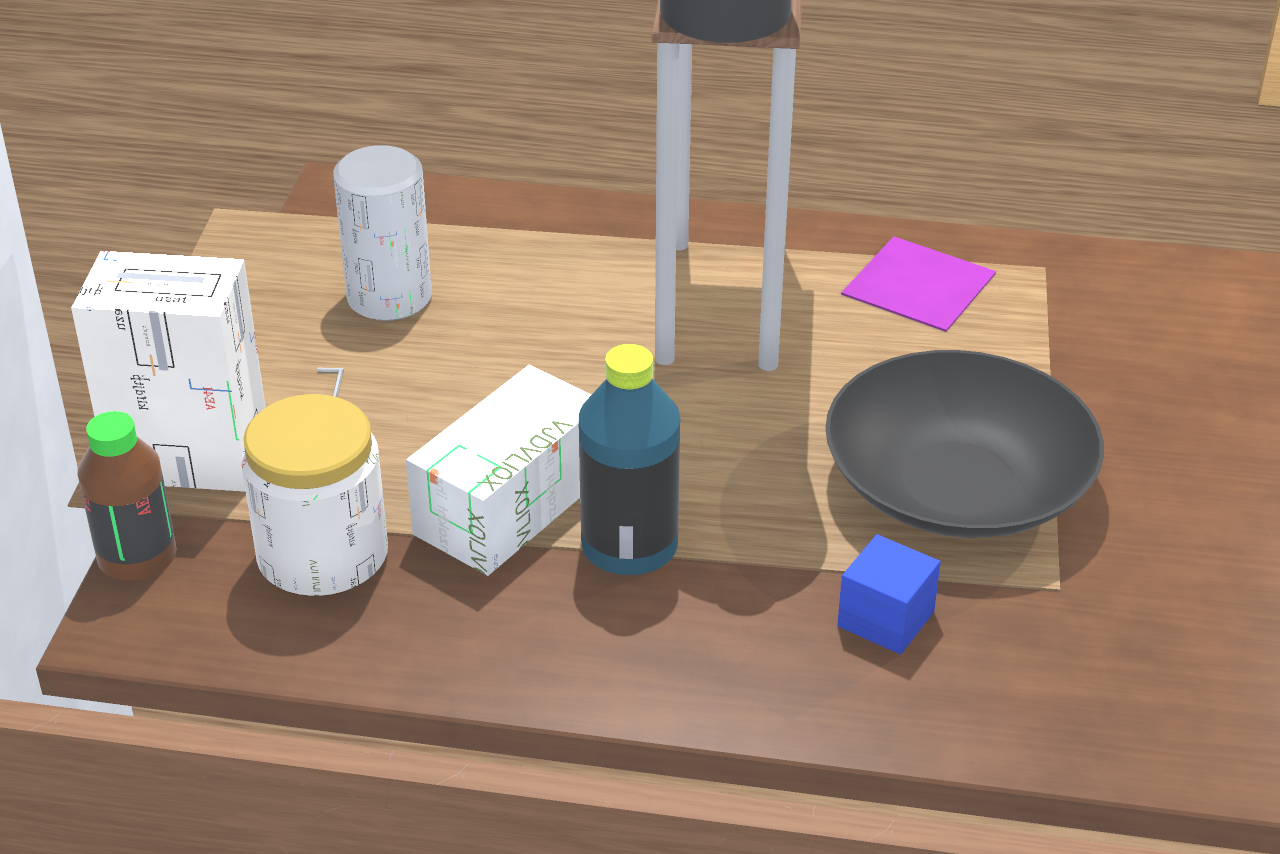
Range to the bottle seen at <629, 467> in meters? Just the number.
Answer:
1.34
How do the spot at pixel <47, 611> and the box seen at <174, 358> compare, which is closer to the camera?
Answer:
box seen at <174, 358>
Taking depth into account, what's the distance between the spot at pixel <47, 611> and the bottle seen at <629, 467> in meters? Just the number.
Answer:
0.93
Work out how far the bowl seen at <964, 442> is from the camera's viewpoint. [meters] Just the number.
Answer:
1.50
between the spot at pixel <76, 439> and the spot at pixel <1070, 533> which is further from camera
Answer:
spot at pixel <76, 439>
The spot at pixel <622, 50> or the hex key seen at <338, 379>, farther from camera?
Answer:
spot at pixel <622, 50>
